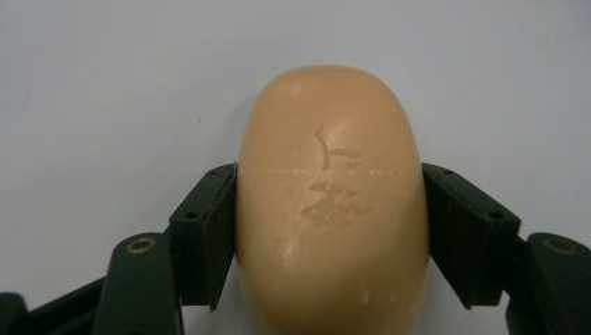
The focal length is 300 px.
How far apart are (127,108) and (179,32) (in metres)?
0.05

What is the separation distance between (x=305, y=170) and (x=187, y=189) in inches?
2.27

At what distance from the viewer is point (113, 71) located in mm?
138

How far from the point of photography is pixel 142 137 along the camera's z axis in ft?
0.41

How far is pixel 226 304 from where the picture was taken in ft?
0.32

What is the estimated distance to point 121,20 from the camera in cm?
15.0

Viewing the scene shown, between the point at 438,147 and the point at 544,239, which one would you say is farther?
the point at 438,147

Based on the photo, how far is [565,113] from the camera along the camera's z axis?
0.13 metres

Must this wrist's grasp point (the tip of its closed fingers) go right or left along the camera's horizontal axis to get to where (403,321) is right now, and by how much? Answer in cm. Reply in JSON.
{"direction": "right", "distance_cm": 1.7}

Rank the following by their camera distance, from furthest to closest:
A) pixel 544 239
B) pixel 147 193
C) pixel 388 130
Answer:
pixel 147 193 > pixel 388 130 > pixel 544 239

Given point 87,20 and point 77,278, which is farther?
point 87,20

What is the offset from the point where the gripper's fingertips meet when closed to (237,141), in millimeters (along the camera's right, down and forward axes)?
(-33, -18, 10)

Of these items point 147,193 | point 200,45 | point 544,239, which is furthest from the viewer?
point 200,45

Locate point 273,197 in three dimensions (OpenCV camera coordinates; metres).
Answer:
(-0.006, 0.008, 0.078)

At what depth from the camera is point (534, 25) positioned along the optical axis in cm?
14.6

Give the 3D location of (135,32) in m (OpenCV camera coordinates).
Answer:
(-0.078, -0.066, 0.147)

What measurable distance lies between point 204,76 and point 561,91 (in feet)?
0.52

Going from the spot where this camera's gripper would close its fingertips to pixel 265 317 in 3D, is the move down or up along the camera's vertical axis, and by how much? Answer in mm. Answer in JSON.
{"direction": "down", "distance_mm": 29}

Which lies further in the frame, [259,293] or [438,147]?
[438,147]

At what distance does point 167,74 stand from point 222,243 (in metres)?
0.09

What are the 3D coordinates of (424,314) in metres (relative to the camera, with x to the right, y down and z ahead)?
(0.042, 0.048, 0.099)

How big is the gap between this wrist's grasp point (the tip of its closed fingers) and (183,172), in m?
0.05

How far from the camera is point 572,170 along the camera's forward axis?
117 mm

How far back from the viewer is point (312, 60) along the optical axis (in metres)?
0.14

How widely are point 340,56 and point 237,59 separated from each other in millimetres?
48

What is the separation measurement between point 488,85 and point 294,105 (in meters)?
0.10

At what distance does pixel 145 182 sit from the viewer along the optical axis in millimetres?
117
